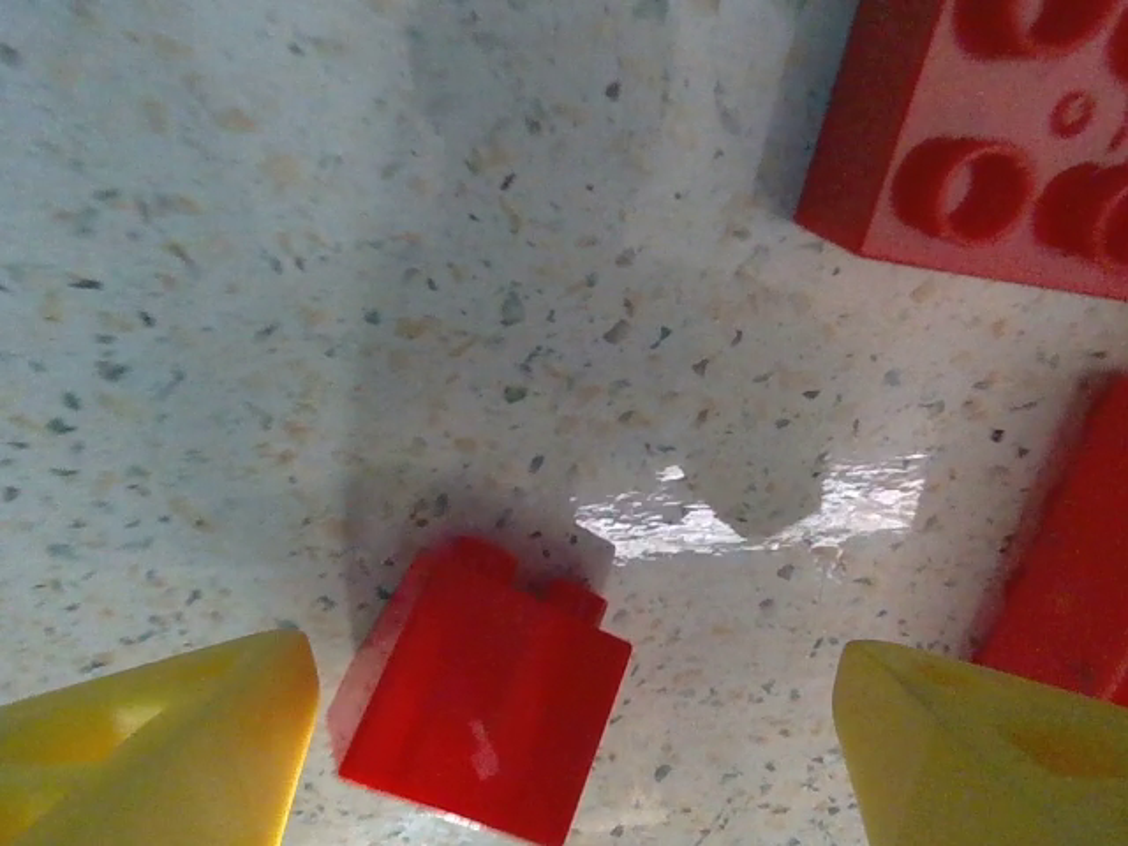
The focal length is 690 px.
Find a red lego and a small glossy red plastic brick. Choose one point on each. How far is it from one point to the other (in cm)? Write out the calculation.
Red lego: at (487, 712), depth ≈ 9.4 cm
Small glossy red plastic brick: at (1060, 633), depth ≈ 9.7 cm
Gap across the image ≈ 8.2 cm
Depth gap = 9.7 − 9.4 = 0.3 cm
Distance = √(gap across the image² + depth gap²) = √(8.2² + 0.3²) = 8.2 cm
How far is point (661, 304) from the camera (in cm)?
8.9
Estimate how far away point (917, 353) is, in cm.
9.3
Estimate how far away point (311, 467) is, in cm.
9.8
